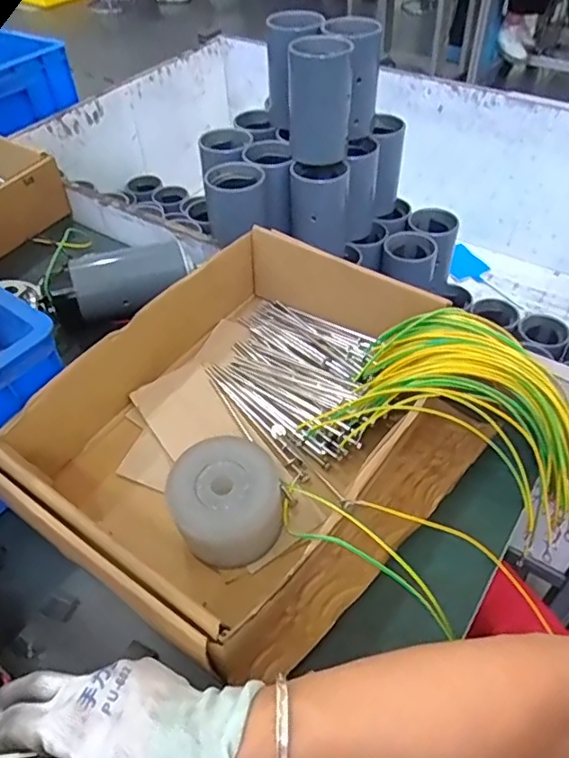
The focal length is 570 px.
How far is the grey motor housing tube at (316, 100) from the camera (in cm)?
71.9
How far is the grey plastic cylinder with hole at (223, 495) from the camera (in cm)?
46.9
